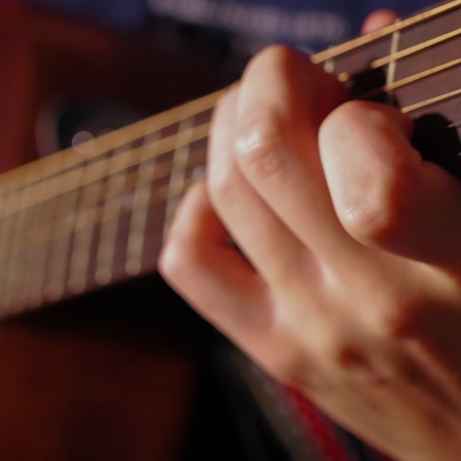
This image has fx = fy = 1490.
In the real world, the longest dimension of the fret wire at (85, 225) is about 46 millimeters.
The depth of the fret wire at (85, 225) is 514 millimeters.
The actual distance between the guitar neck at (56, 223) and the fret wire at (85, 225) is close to 20 millimeters.
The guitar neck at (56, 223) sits 530 millimeters from the camera.
